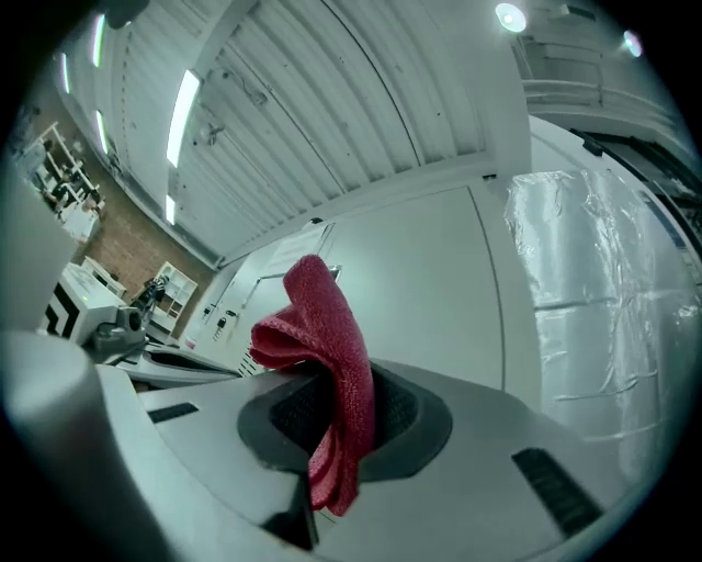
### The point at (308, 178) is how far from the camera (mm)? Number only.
1458

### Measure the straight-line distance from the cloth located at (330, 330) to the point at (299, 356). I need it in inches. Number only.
0.9

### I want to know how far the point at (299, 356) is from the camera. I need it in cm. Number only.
8.1

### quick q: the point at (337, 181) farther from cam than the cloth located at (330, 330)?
Yes

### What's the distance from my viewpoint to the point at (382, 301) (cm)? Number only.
19.1

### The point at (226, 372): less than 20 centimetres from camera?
Yes

